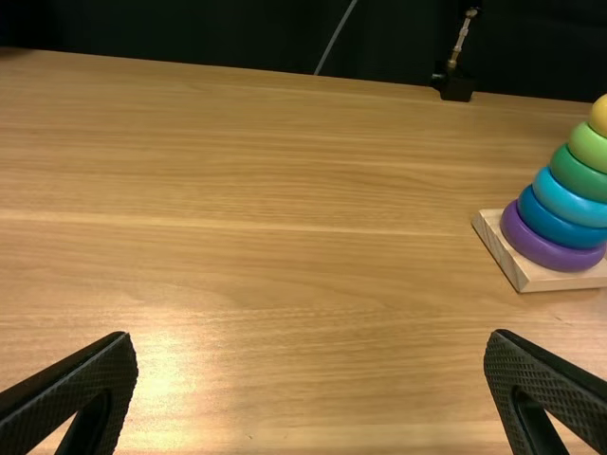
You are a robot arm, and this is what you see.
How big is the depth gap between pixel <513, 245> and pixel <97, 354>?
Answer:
Pixel <513, 245> is 22 cm farther back.
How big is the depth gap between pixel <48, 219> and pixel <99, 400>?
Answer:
Pixel <48, 219> is 22 cm farther back.
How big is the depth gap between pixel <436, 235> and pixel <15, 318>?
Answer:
Pixel <436, 235> is 10 cm farther back.
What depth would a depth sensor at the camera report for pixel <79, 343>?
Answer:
I'd estimate 22 cm.
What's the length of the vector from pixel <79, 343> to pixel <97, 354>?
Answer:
That's roughly 18 cm.
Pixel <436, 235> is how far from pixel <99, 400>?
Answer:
Straight line: 30 cm.
